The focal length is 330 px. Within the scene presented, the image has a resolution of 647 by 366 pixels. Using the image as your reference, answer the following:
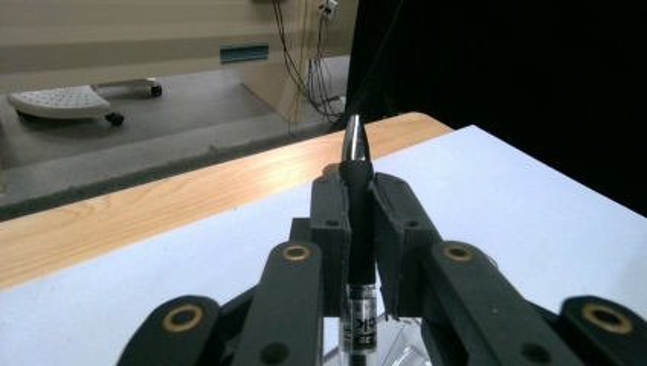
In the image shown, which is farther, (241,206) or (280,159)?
(280,159)

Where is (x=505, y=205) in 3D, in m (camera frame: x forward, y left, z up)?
(0.370, -0.206, -0.026)

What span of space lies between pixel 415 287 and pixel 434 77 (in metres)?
1.286

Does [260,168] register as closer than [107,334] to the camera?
No

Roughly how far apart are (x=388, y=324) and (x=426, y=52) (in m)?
1.205

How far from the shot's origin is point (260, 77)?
183.7cm

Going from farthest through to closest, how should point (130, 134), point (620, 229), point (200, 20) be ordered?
1. point (130, 134)
2. point (200, 20)
3. point (620, 229)

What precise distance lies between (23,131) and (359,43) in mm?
1450

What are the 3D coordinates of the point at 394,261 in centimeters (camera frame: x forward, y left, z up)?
(7.9, -1.7, -1.9)

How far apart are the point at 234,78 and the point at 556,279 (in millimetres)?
2091

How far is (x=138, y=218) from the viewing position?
30.8 cm

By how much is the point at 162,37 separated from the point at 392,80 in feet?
2.945

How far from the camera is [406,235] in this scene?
0.248 ft

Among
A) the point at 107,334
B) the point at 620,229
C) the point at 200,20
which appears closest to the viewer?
the point at 107,334

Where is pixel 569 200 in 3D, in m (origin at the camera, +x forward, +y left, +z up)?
(0.395, -0.298, -0.022)

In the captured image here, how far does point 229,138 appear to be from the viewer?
155.1 centimetres

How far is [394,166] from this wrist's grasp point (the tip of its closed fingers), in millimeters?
300

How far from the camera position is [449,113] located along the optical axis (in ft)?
3.961

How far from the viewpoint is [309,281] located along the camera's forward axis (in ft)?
0.203

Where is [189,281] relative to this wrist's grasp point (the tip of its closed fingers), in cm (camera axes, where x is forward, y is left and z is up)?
(12.9, 10.8, -6.6)

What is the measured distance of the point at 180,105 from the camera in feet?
5.632

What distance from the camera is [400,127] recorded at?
529mm

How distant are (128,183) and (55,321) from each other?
3.810 ft

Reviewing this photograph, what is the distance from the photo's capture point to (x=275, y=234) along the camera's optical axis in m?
0.288

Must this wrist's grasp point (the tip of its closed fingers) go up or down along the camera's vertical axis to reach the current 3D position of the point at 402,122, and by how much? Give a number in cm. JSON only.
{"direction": "up", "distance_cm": 10.5}

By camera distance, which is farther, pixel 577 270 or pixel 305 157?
pixel 305 157

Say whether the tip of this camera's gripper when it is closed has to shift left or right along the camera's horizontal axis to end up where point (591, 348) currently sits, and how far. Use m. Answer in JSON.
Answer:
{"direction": "right", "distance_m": 0.031}
